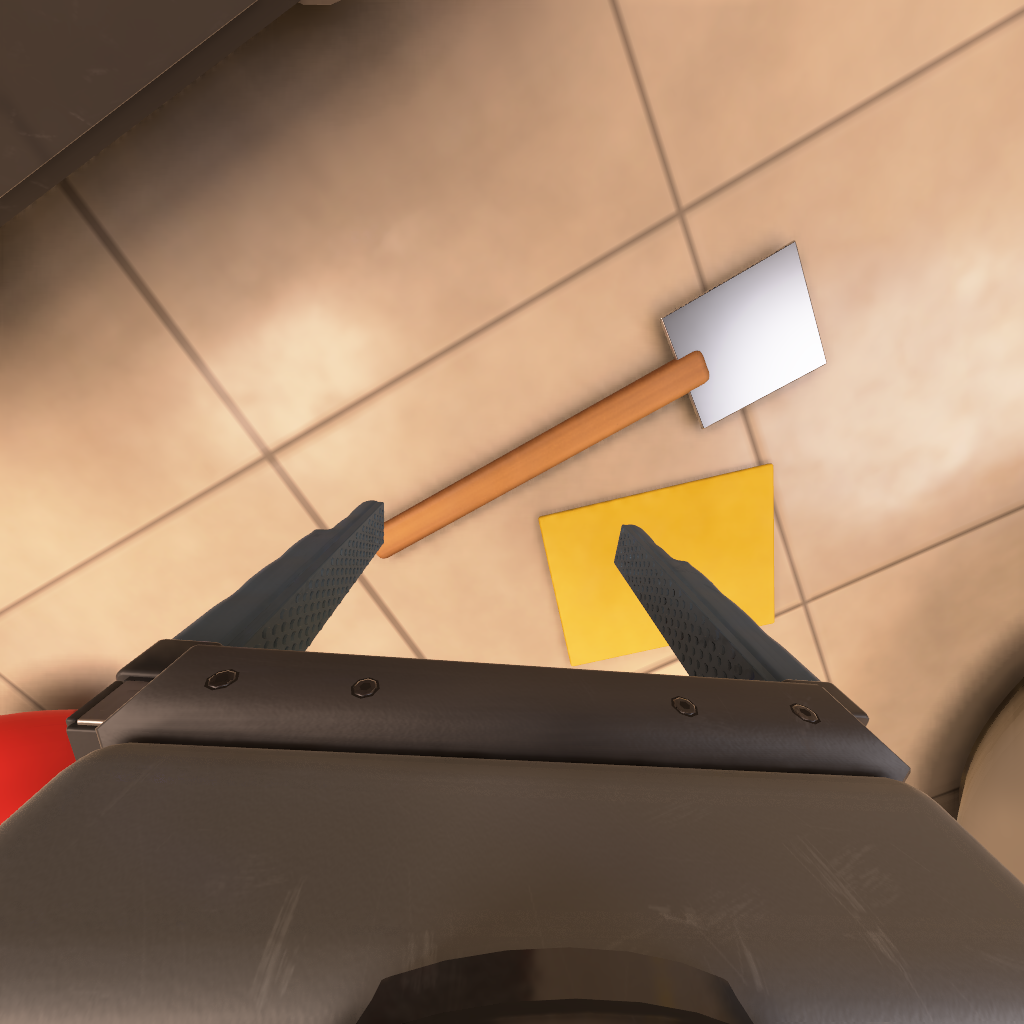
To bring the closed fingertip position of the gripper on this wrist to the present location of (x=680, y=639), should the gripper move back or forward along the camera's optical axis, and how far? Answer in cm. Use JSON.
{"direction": "back", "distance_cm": 6.9}

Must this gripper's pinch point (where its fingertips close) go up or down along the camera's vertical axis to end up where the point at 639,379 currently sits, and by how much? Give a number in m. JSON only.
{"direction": "up", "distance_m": 0.111}

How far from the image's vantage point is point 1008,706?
1.308 ft

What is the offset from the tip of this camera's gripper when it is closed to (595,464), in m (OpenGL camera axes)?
(0.074, 0.051, -0.102)

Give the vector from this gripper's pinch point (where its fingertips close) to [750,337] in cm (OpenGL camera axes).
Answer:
(17.8, 13.9, -6.6)

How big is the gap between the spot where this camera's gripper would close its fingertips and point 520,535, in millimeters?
120

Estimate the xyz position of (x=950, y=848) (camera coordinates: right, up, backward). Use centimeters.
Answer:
(5.9, -4.5, -5.1)

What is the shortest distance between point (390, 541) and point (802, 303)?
0.354 metres

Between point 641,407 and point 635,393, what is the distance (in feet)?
0.038

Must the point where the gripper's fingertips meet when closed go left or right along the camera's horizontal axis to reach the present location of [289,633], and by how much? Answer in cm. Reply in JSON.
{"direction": "left", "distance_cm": 6.0}

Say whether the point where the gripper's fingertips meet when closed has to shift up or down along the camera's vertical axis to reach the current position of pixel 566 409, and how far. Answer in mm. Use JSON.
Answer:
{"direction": "up", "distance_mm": 92}

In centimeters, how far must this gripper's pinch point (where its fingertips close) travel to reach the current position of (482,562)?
13.2

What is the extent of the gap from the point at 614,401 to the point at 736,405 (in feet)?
0.313

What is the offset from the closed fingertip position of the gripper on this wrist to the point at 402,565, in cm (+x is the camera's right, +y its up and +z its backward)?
(-9.2, -3.5, -12.4)

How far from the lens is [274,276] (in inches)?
10.23

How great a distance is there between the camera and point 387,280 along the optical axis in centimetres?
26.3

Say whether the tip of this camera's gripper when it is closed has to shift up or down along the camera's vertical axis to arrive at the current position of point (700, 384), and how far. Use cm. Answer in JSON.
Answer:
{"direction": "up", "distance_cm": 10.7}

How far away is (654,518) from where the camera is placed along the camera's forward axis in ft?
1.055

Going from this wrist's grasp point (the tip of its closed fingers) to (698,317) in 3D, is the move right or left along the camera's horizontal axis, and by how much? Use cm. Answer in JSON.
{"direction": "right", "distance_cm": 13.7}

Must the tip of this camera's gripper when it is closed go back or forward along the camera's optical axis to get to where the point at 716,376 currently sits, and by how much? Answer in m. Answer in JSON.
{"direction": "forward", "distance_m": 0.073}
